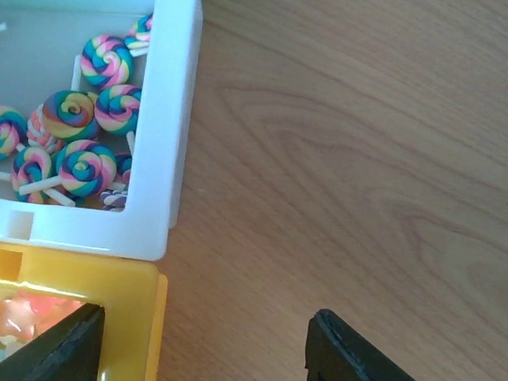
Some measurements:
<question>How far does the hand have to reach forward to get level with the pale translucent white bin at column 53, row 11, in inches? Number only.</question>
<answer>5.0</answer>
<question>I'd like to know the vertical offset, gripper frame, from my fingers' line to the pale translucent white bin at column 53, row 11. Use inches. Number only. Use signs: + is up.</question>
<answer>3.0</answer>
<question>I'm aiming for the pale translucent white bin at column 53, row 11: left or right from here?</question>
<answer>left</answer>
